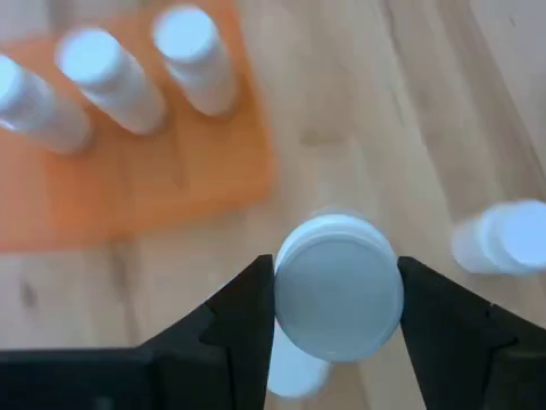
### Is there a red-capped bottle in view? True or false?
False

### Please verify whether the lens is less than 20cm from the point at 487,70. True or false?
False

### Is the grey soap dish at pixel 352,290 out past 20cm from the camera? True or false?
No grey soap dish in view, so I can't say.

